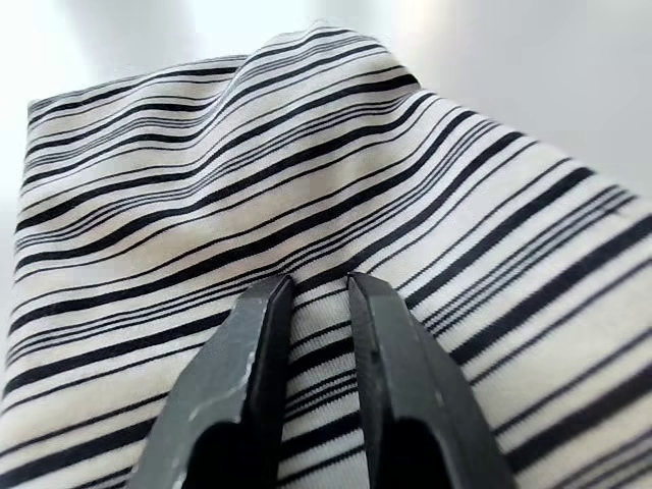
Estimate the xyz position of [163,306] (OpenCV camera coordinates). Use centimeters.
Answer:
(-5.0, 1.4, 9.7)

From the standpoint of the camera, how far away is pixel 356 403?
0.263ft

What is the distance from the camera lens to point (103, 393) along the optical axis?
0.268ft

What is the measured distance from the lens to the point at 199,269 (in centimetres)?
10.2

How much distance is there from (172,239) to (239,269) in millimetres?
25

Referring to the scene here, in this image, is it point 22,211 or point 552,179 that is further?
point 22,211

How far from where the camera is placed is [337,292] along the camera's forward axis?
0.099 meters

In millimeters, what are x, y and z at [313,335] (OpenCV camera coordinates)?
(-3, 22, 93)

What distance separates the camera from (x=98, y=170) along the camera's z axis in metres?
0.120

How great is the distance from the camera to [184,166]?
4.75 inches

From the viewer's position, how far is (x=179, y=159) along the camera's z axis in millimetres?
123

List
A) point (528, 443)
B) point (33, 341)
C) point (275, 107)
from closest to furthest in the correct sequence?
point (528, 443)
point (33, 341)
point (275, 107)

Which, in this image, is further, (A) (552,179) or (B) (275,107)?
(B) (275,107)

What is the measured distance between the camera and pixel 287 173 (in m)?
0.111

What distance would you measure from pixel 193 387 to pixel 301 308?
4.4 centimetres

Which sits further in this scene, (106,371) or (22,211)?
(22,211)

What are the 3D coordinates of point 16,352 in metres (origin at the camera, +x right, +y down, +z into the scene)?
(-0.088, 0.026, 0.087)

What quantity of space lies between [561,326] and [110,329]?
0.119 meters

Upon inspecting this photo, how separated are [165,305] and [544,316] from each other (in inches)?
4.10

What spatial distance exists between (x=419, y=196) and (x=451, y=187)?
1.0 cm

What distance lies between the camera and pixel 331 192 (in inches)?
4.33

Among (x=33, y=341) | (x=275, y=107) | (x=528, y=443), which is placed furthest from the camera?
(x=275, y=107)

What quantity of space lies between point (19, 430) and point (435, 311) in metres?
0.111
